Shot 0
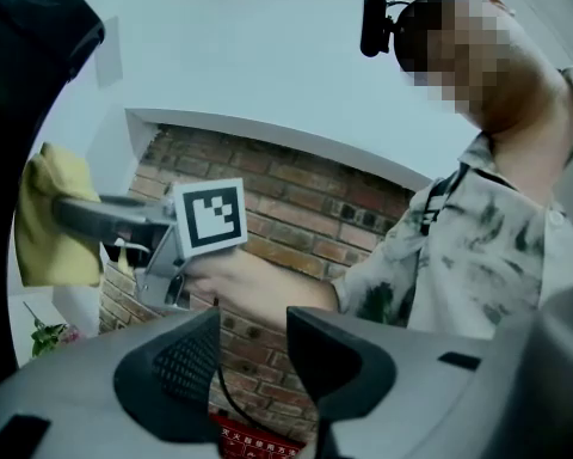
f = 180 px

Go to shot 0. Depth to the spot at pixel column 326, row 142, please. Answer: 40.7 centimetres
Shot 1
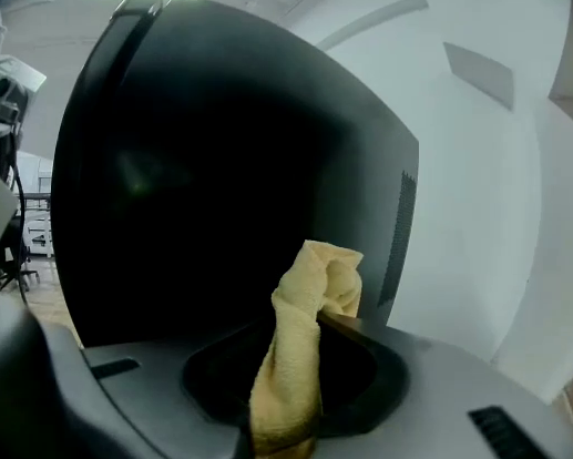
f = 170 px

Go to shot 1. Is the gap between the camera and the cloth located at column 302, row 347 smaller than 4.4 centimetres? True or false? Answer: False
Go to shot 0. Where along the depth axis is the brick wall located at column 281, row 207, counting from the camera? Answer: 51.3 centimetres
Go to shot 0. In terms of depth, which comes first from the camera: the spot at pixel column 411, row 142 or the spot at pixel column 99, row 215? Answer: The spot at pixel column 99, row 215
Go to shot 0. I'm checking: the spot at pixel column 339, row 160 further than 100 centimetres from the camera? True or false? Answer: False
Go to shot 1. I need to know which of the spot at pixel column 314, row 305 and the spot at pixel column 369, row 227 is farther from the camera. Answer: The spot at pixel column 369, row 227
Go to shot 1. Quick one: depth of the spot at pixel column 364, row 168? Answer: 14.7 centimetres
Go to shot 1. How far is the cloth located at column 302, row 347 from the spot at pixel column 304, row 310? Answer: 2.1 centimetres
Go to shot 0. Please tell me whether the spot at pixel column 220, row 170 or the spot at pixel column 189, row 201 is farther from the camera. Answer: The spot at pixel column 220, row 170
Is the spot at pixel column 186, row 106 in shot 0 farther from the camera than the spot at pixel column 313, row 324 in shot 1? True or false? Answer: True
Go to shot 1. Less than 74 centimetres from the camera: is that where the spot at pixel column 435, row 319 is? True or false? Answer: True
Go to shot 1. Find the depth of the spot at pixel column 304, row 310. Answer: 8.8 centimetres
